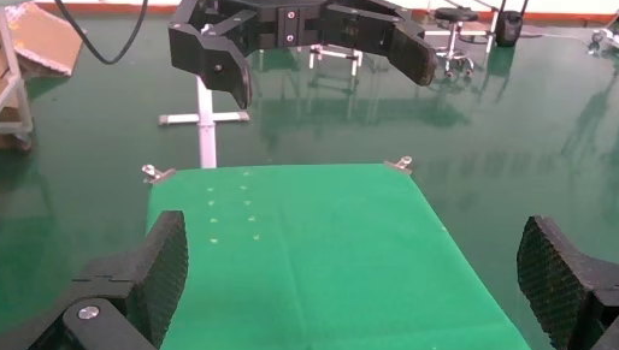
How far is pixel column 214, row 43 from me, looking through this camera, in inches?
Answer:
It's roughly 10.8 in from the lens.
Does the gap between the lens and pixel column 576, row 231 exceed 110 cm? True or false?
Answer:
true
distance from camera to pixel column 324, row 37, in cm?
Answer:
Roughly 32.3 cm from the viewpoint.
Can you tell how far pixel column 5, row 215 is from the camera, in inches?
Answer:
Pixel column 5, row 215 sits about 68.3 in away.
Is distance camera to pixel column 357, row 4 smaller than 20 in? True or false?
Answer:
true
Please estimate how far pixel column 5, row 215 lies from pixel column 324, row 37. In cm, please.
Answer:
The distance is about 174.6 cm.
